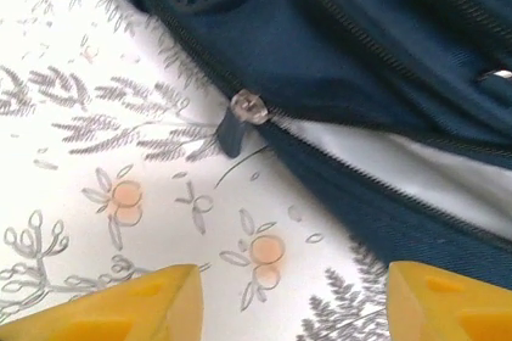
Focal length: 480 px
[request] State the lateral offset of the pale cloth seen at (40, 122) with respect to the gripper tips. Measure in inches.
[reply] Left by 3.9 inches.
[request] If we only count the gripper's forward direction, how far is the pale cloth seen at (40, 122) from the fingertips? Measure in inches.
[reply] 3.8 inches.
